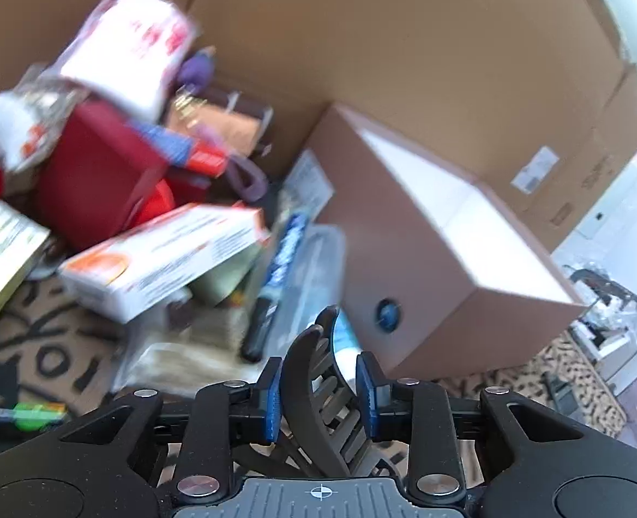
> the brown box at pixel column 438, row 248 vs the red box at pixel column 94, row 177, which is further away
brown box
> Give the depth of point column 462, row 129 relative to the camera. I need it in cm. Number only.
50.9
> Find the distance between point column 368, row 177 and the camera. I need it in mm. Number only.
350
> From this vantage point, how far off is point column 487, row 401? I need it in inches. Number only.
3.6
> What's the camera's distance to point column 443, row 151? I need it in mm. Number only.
528
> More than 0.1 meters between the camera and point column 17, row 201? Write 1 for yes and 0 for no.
1
